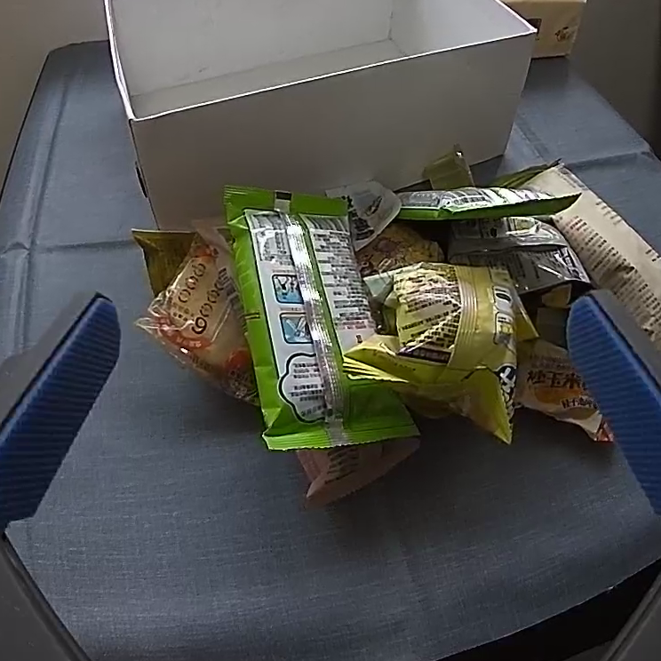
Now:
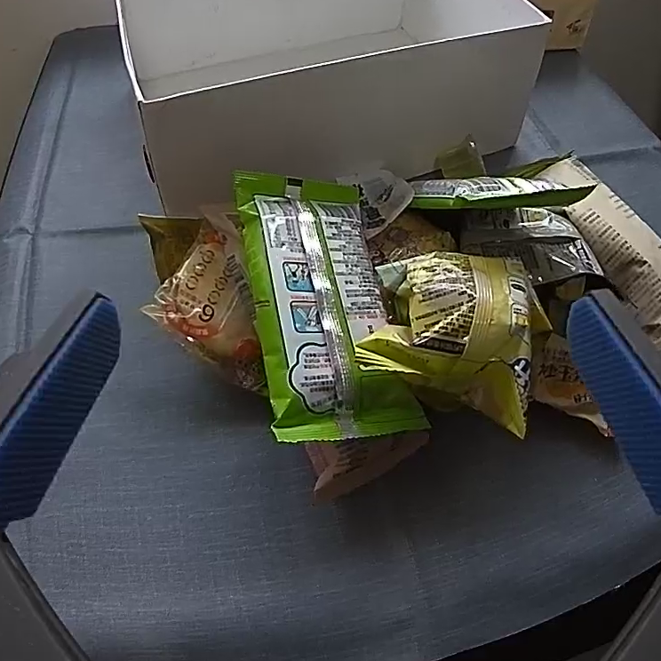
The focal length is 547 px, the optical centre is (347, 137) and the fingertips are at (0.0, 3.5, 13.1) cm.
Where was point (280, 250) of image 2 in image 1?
[269, 263]
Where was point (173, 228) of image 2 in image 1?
[166, 242]
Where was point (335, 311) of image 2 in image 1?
[324, 322]
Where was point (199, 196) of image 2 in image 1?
[190, 211]
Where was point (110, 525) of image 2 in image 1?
[109, 532]
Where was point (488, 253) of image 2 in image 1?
[474, 263]
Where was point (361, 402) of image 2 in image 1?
[350, 410]
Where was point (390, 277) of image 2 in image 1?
[378, 288]
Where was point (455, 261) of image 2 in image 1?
[440, 271]
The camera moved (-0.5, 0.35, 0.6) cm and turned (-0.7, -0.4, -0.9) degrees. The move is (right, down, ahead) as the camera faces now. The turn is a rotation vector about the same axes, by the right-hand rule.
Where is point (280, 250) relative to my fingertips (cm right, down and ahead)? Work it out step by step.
Same point in image 1: (269, 263)
Lens distortion: small
Without the rotation = (269, 263) rotated by (0.7, 0.4, 0.9) degrees = (271, 255)
Shift in x = 271 - 280 = -9 px, too small to triangulate
Depth: about 26.8 cm
Right of the camera = (x - centre x) * depth / focal length = (280 - 347) * 26.8 / 547 = -3.3 cm
Down from the camera = (y - centre y) * depth / focal length = (250 - 137) * 26.8 / 547 = 5.5 cm
Offset = (right, down, depth) - fingertips = (-3.3, 5.5, 26.8) - (0.0, 3.5, 13.1) = (-3.3, 2.0, 13.7) cm
Would the fingertips close on that exact spot? no
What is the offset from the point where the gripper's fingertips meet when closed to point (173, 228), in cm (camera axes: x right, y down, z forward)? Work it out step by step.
Same point in image 1: (166, 242)
Lens distortion: small
Without the rotation = (166, 242) rotated by (0.7, 0.4, 0.9) degrees = (169, 232)
Shift in x = 169 - 173 = -4 px, too small to triangulate
Depth: about 31.3 cm
Right of the camera: about -10.4 cm
Down from the camera: about 5.5 cm
Offset = (right, down, depth) - fingertips = (-10.4, 5.5, 31.3) - (0.0, 3.5, 13.1) = (-10.4, 2.0, 18.2) cm
Would the fingertips close on that exact spot? no
